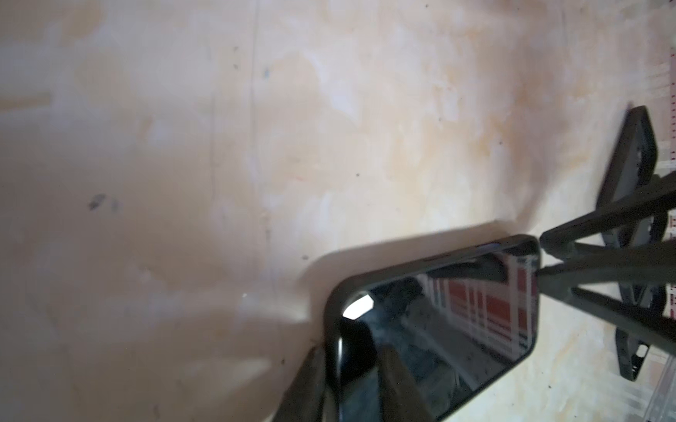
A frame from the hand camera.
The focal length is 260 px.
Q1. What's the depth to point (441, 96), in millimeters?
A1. 124 millimeters.

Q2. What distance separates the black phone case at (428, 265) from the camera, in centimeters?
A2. 11.2 centimeters.

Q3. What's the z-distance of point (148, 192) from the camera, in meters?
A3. 0.073 meters.

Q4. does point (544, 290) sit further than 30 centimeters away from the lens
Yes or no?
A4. No.

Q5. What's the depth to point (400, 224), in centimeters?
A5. 11.4 centimeters.

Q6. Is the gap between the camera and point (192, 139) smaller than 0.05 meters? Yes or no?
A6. No.

